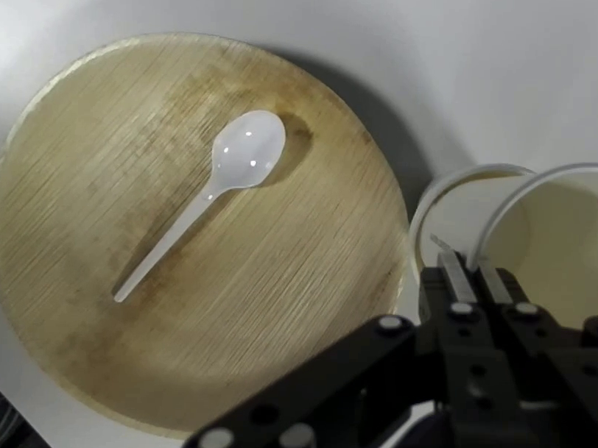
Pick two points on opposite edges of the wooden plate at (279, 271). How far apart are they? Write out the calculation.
Physical size ≈ 24.3 cm
Edge pixels: (10, 321), (353, 114)
Size in pixels = √((353 - 10)² + (321 - 114)²) = 401 px
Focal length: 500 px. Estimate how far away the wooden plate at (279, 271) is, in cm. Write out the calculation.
Distance from the camera = focal length · physical size / size in pixels = 500 · 24.3 / 401 = 30.3 cm
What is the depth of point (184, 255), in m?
0.329
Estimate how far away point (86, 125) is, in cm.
30.6
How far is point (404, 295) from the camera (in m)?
0.327
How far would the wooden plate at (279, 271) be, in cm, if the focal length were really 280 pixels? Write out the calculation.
Distance from the camera = focal length · physical size / size in pixels = 280 · 24.3 / 401 = 17.0 cm
